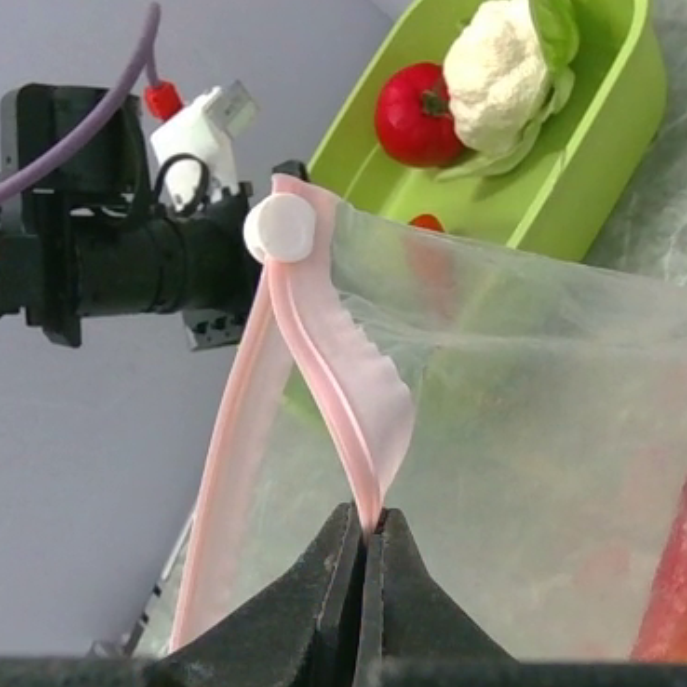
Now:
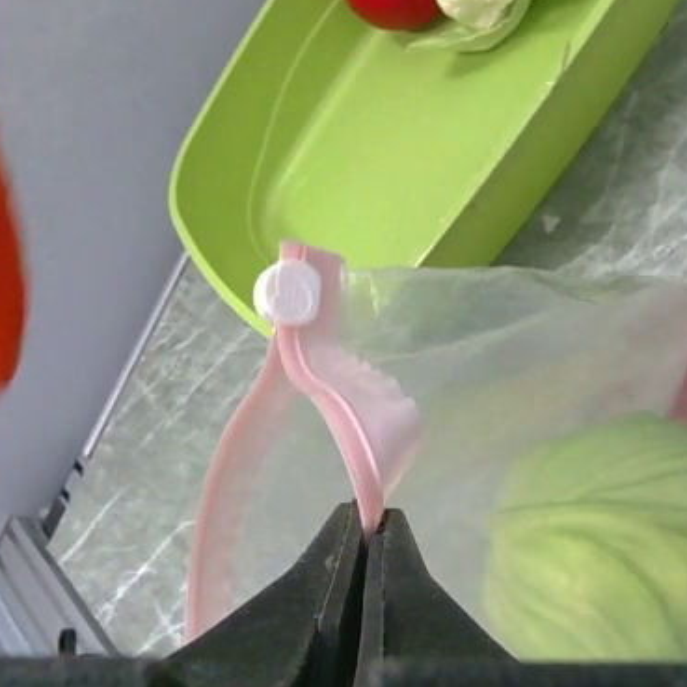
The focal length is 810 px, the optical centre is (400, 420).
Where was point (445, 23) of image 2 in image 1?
[470, 155]
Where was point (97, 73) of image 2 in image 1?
hidden
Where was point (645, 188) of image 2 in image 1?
[651, 273]
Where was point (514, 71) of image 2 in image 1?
[529, 185]
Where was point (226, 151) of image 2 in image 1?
hidden
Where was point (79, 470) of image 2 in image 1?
[157, 593]
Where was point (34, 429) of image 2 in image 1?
[117, 554]
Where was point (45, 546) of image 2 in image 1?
hidden
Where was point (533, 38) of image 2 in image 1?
[545, 158]
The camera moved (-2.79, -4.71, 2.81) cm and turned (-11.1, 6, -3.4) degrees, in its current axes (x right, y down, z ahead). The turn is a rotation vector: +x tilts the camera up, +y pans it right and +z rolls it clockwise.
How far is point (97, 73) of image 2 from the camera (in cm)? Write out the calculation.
Same point in image 1: hidden, so can't triangulate
Estimated depth ≈ 65.1 cm
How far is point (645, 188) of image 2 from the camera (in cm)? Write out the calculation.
Same point in image 1: (651, 273)
Lens distortion: small
Without the rotation = (651, 273) rotated by (11.1, -6, 3.4) degrees = (584, 123)
Shift in y = 123 - 188 = -65 px
Pixels from centre = 123 - 420 = -297 px
Depth = (focal length · move down - pixels from centre · move ahead) / shift = (810 · (-4.71) - (-297) · 2.81) / (-65) = (-3815.1 - (-834.57)) / (-65) = -2980.53 / (-65) = 45.9 cm
